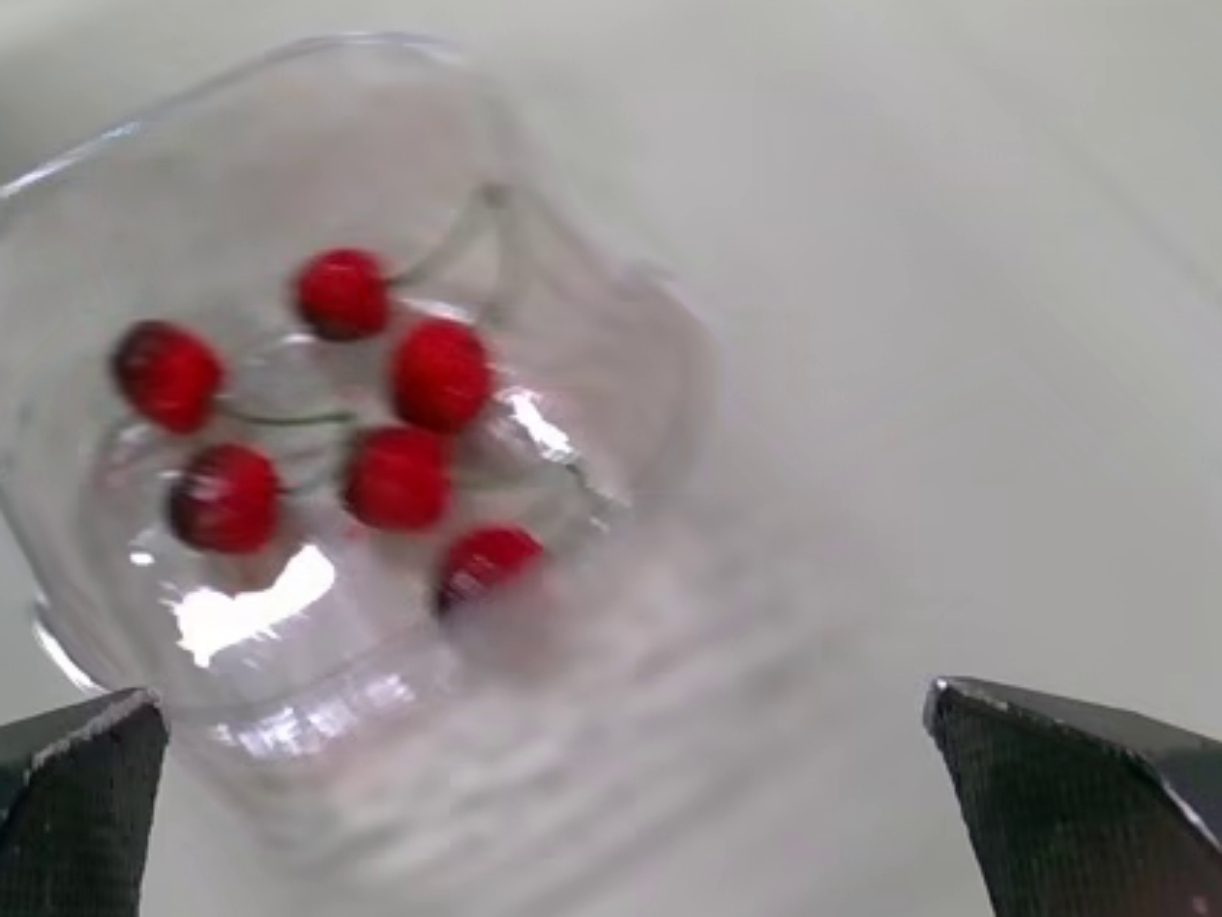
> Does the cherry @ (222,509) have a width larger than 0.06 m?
No.
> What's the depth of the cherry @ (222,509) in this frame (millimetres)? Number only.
288
